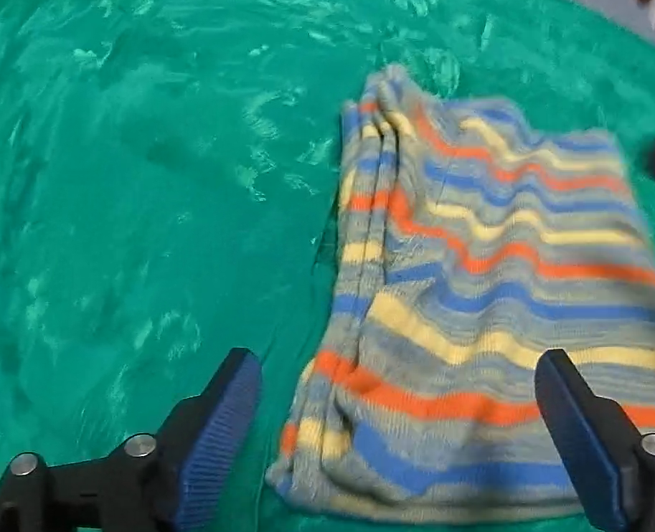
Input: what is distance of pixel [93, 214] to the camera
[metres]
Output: 0.182 m
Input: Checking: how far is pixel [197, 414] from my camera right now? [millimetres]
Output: 90 mm
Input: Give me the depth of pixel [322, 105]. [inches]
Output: 10.2 in
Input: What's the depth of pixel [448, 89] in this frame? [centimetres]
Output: 30.7 cm
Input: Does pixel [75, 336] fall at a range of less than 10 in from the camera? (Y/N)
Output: Y
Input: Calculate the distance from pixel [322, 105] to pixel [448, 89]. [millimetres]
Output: 111 mm
